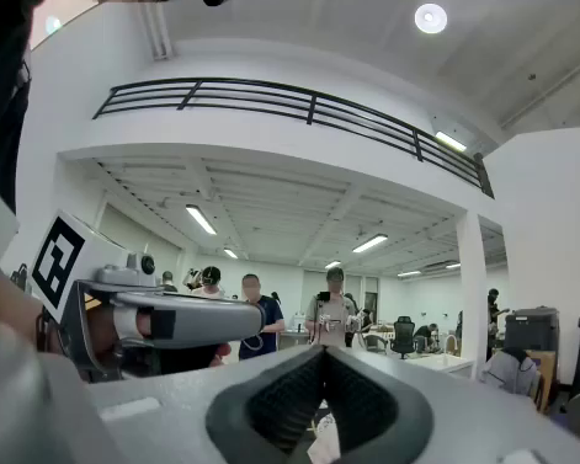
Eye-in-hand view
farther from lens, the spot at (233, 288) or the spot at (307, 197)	The spot at (233, 288).
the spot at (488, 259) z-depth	10 feet.
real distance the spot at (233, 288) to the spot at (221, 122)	17 feet.
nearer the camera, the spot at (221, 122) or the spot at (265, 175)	The spot at (221, 122).
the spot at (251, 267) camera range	20 feet.
